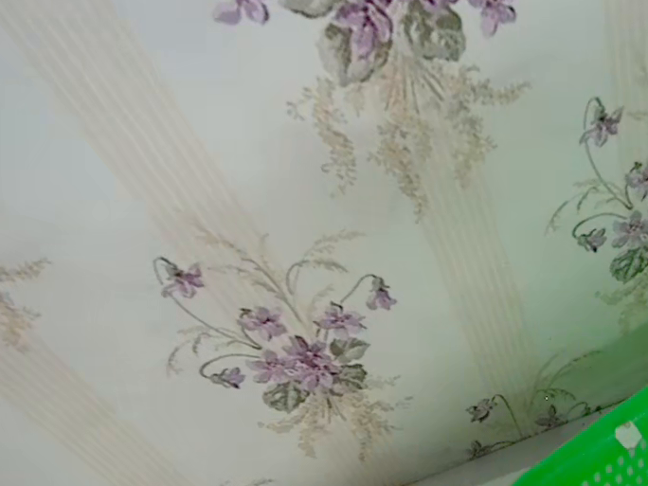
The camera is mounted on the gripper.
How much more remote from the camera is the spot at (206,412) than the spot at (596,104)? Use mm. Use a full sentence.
The spot at (206,412) sits deeper in the scene than the spot at (596,104), by 90 mm.

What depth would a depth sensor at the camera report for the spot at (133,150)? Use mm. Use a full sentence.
In camera coordinates, the spot at (133,150) has a depth of 316 mm.

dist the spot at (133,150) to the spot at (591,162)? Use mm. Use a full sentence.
The direct distance between the spot at (133,150) and the spot at (591,162) works out to 218 mm.

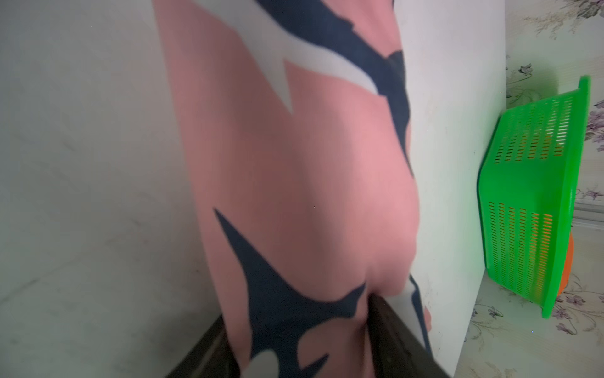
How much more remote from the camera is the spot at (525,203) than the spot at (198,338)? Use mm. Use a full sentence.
The spot at (525,203) sits deeper in the scene than the spot at (198,338), by 202 mm.

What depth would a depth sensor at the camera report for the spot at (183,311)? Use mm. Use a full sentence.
In camera coordinates, the spot at (183,311) has a depth of 82 mm.

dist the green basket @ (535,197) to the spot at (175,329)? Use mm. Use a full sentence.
The direct distance between the green basket @ (535,197) and the spot at (175,329) works out to 410 mm.

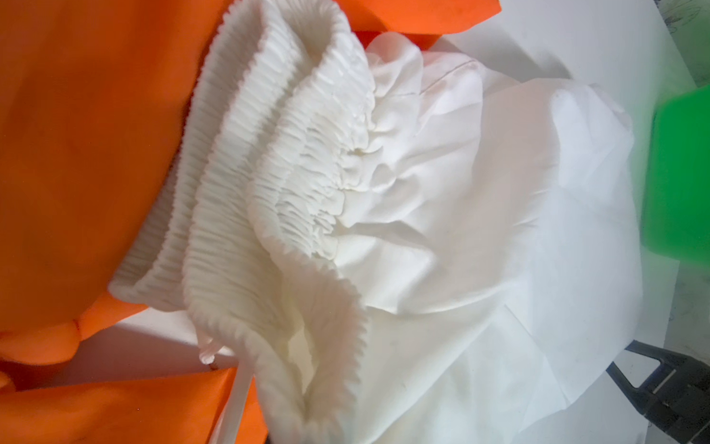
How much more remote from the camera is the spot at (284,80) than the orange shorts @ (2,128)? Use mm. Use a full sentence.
The spot at (284,80) sits deeper in the scene than the orange shorts @ (2,128), by 46 mm.

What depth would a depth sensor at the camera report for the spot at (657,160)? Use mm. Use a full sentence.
In camera coordinates, the spot at (657,160) has a depth of 508 mm.

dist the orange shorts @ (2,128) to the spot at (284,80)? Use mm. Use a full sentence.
The direct distance between the orange shorts @ (2,128) and the spot at (284,80) works out to 76 mm.

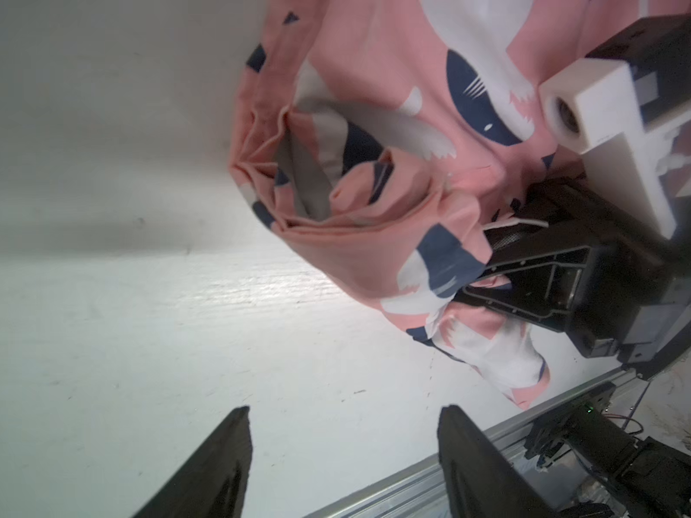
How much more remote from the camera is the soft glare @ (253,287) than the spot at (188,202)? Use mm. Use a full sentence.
The soft glare @ (253,287) sits deeper in the scene than the spot at (188,202), by 27 mm.

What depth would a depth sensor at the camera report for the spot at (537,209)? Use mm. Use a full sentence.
In camera coordinates, the spot at (537,209) has a depth of 168 mm.

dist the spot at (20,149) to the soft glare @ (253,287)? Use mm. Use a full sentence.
The direct distance between the spot at (20,149) and the soft glare @ (253,287) works out to 92 mm.

